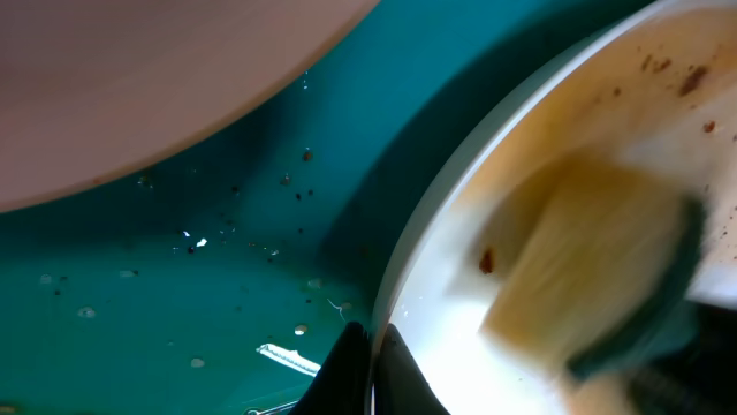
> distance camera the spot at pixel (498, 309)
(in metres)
0.093
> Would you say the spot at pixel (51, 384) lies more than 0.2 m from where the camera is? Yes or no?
No
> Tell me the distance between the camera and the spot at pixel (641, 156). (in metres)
0.113
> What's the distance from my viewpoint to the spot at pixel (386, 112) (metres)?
0.083
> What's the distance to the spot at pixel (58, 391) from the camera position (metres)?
0.094
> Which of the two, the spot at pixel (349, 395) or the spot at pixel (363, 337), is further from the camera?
spot at pixel (363, 337)
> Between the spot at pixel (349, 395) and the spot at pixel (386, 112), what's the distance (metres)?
0.057
